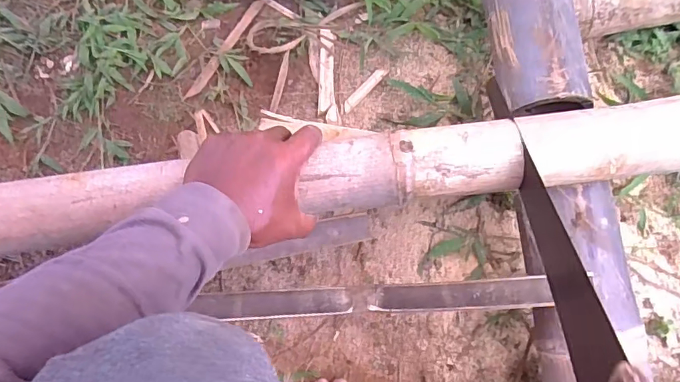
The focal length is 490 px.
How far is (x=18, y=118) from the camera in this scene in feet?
2.04

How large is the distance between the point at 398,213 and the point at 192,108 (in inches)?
11.95

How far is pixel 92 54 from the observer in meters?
0.64

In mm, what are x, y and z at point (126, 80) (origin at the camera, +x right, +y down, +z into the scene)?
(-280, -144, 643)

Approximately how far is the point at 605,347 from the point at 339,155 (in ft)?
0.82

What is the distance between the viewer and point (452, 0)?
72.8cm

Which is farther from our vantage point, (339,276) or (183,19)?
(183,19)

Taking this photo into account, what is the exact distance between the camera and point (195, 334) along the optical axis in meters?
0.20

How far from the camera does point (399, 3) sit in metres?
0.71

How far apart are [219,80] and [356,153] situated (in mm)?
308

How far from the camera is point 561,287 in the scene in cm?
39.1

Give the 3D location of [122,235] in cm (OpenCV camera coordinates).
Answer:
(-15.0, 3.1, 33.9)

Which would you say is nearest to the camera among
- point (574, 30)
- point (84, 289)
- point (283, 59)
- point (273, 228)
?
point (84, 289)

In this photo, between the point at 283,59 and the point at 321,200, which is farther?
the point at 283,59

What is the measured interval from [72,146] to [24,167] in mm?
61

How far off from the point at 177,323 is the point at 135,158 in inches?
18.30

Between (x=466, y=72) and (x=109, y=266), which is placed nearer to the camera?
(x=109, y=266)

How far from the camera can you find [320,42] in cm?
69.4

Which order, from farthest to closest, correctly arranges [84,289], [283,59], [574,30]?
[283,59]
[574,30]
[84,289]

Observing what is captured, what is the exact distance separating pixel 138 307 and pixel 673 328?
608mm

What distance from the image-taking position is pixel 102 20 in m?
0.67

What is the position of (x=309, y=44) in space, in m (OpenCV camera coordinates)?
(-0.044, -0.206, 0.695)

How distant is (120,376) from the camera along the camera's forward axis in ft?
0.57
